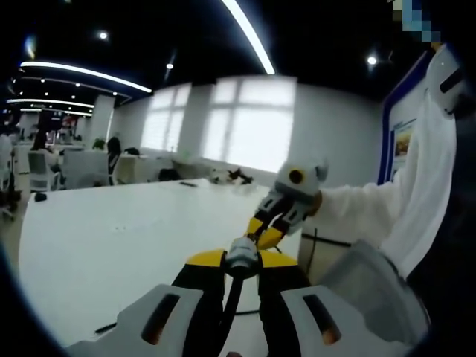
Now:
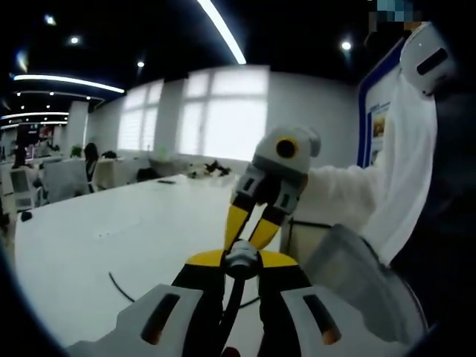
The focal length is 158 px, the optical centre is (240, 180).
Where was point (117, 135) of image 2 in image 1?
[142, 133]
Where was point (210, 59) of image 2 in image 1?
[239, 66]
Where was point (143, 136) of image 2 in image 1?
[167, 137]
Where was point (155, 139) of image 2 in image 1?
[180, 141]
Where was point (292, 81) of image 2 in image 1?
[319, 94]
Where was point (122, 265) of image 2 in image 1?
[136, 261]
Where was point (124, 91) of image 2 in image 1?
[151, 91]
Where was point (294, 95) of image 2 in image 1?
[321, 109]
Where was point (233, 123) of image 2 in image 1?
[258, 132]
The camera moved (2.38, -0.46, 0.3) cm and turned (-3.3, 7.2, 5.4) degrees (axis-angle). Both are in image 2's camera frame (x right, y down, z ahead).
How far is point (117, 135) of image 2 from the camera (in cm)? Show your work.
Match in image 1: (142, 133)
Lens distortion: too large to triangulate
Depth ≈ 296.7 cm
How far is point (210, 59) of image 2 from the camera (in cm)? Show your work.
Match in image 1: (239, 66)
Lens distortion: too large to triangulate
Depth ≈ 222.3 cm
